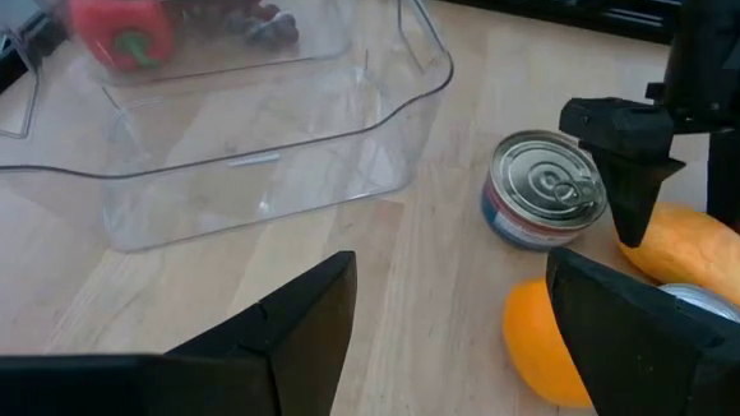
| nearer to end effector the orange seen at [537, 347] vs the pepper seen at [120, 26] | orange |
